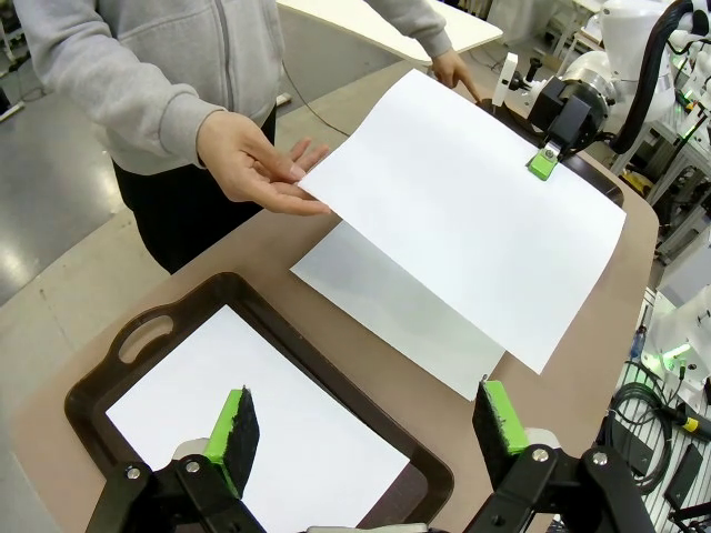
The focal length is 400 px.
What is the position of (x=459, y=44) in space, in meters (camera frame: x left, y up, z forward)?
(-0.326, 0.699, 1.082)

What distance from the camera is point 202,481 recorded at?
86 mm

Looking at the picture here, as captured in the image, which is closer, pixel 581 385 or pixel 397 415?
pixel 397 415

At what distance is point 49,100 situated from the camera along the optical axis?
199.9cm

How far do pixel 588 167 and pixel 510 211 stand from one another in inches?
21.55

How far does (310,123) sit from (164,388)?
1950 mm

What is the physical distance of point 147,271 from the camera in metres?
1.459

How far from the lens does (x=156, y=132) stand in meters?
0.367

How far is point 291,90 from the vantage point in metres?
2.216

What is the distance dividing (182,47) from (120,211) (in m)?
1.425

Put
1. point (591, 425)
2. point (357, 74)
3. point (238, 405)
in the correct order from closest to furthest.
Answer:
point (238, 405) → point (591, 425) → point (357, 74)

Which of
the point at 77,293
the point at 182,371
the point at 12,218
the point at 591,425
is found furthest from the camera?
the point at 12,218

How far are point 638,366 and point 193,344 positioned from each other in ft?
2.827

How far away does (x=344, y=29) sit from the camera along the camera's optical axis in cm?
103.4

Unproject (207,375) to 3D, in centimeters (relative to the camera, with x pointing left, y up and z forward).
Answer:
(17.3, -12.4, 44.1)

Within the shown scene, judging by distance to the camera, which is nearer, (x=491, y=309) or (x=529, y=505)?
(x=529, y=505)

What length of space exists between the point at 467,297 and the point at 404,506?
0.811ft

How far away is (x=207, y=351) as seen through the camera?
0.458 m

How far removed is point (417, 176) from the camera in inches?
15.42

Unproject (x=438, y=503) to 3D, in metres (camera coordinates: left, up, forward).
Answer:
(-0.092, -0.257, 0.385)

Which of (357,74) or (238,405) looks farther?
(357,74)

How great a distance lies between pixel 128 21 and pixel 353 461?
599mm

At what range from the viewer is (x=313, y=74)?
2.290m
